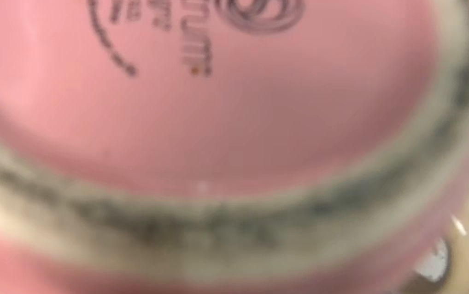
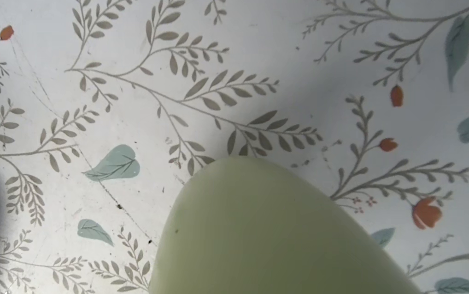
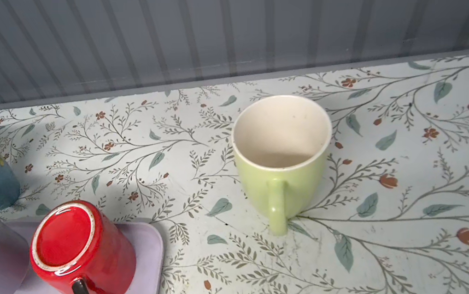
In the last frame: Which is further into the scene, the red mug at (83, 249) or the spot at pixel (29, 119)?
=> The spot at pixel (29, 119)
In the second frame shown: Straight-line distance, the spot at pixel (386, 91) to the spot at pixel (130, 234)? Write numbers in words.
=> Six inches
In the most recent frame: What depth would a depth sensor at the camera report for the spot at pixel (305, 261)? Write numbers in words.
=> Thirteen inches
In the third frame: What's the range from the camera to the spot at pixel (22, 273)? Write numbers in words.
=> Eleven inches
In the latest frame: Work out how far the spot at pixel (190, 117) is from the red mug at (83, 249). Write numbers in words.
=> Ten inches
